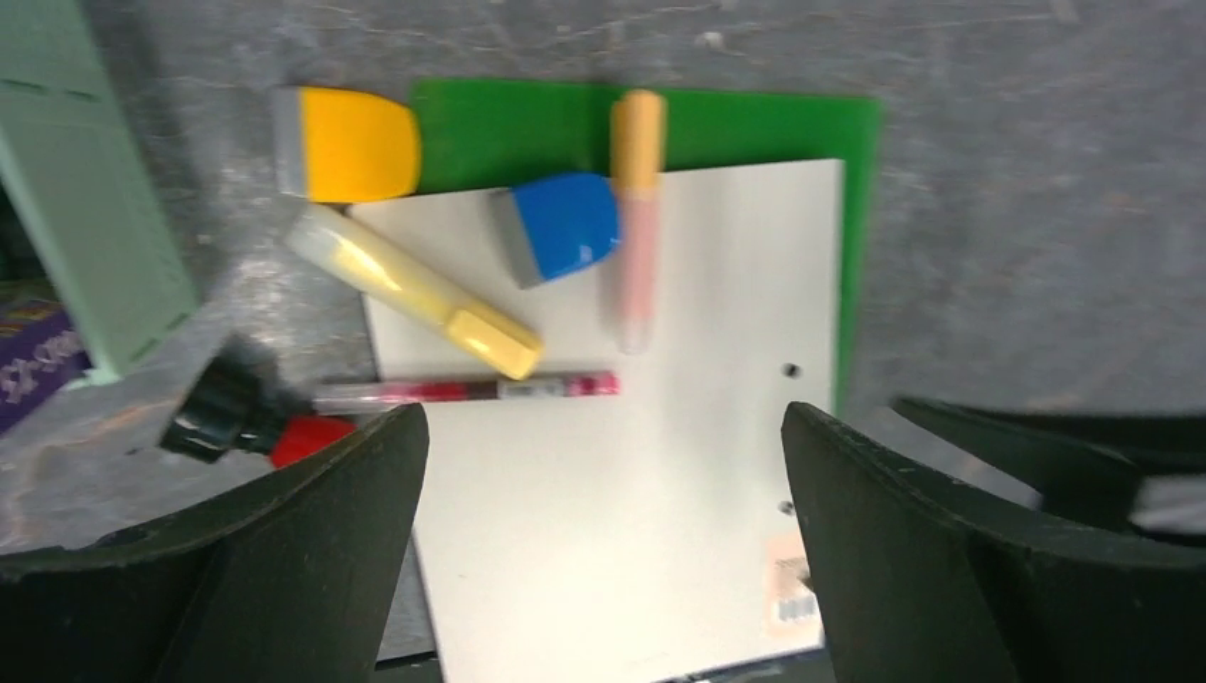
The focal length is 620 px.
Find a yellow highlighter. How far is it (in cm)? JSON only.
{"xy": [329, 238], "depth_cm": 25.3}
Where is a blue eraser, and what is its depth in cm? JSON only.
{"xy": [559, 216], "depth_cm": 26.6}
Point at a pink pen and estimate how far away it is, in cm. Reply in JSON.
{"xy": [639, 113], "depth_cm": 26.4}
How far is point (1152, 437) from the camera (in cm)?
21.6
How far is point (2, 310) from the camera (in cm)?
16.0
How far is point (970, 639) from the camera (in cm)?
7.3
